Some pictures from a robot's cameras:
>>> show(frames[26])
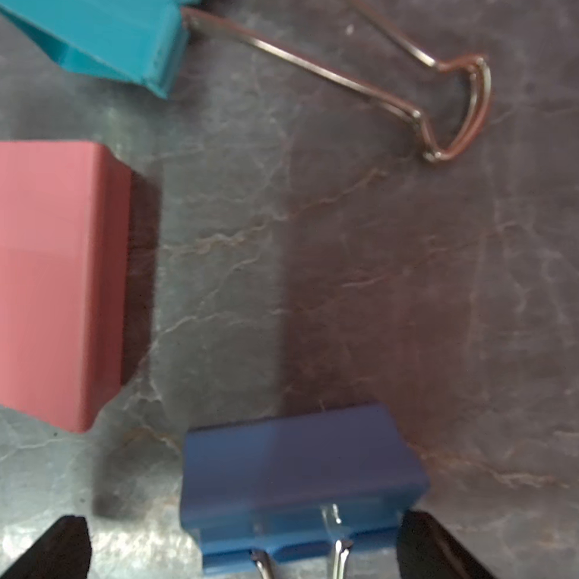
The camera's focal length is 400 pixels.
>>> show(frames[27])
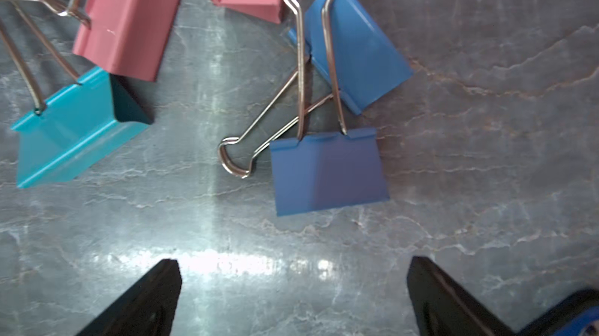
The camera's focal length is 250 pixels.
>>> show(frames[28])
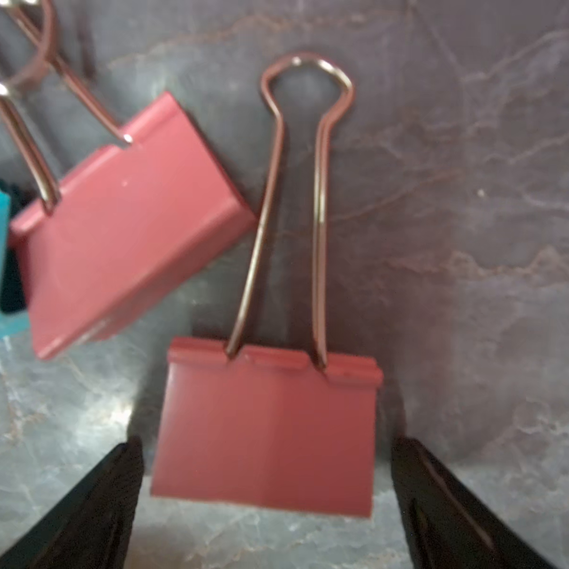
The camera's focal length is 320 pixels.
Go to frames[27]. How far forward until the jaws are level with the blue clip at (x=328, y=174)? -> 32 mm
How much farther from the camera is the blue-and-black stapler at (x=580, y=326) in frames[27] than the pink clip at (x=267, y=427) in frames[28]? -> 65 mm
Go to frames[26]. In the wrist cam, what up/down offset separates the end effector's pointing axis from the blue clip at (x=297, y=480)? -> Up: 21 mm
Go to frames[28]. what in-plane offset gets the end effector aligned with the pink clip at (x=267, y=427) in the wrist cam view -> Right: 1 mm, then up: 26 mm
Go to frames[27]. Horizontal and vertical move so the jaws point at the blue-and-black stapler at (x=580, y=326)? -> Right: 160 mm, then down: 64 mm
